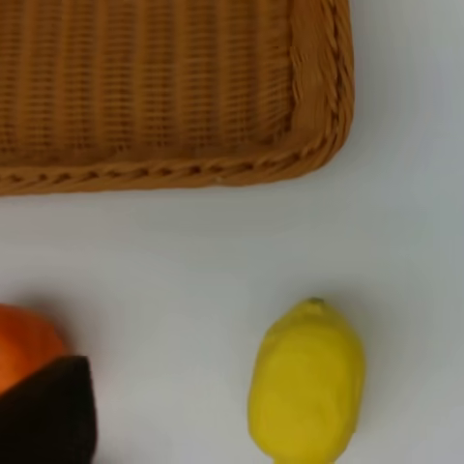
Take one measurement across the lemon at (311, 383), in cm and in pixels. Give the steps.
True span ≈ 5.5 cm
Opposite edges: (253, 374), (362, 391)
Apparent span = √((362 − 253)² + (391 − 374)²) = 110 px
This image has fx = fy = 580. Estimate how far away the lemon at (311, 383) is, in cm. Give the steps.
Distance = focal length × true span ÷ apparent span = 580 × 5.5 ÷ 110 = 29.0 cm
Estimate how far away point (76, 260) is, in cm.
35.5
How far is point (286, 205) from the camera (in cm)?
35.0
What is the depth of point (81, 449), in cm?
11.4
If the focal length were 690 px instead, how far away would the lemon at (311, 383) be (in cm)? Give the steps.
Distance = focal length × true span ÷ apparent span = 690 × 5.5 ÷ 110 = 34.5 cm
